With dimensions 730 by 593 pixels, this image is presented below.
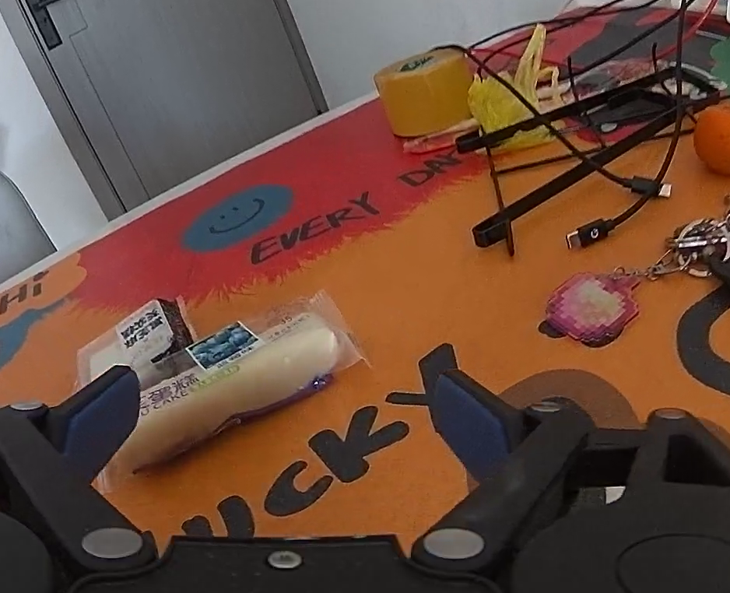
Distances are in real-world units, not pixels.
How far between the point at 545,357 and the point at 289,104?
73.01 inches

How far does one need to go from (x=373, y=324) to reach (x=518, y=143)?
0.18m

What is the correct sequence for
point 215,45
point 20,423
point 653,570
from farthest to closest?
point 215,45, point 20,423, point 653,570

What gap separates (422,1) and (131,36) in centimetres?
102.4

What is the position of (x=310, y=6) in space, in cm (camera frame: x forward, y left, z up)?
(158.8, 14.5, 86.6)

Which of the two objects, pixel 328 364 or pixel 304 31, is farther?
pixel 304 31

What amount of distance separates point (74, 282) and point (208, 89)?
151.9 centimetres

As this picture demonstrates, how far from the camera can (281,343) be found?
249mm

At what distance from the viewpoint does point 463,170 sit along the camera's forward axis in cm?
38.4

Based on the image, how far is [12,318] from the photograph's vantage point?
0.42 meters

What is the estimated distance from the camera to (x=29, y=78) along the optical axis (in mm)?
1491

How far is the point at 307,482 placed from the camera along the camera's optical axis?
0.22 metres

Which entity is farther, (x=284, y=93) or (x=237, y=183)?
(x=284, y=93)

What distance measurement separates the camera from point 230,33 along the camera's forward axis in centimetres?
172.1

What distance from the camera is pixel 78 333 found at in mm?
369

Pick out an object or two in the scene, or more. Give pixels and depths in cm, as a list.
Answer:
- black label (152, 337): 28.3 cm
- long white cake packet (236, 385): 23.8 cm

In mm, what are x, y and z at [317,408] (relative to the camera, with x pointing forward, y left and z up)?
(254, 20, -50)

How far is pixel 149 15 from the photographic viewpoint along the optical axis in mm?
1578
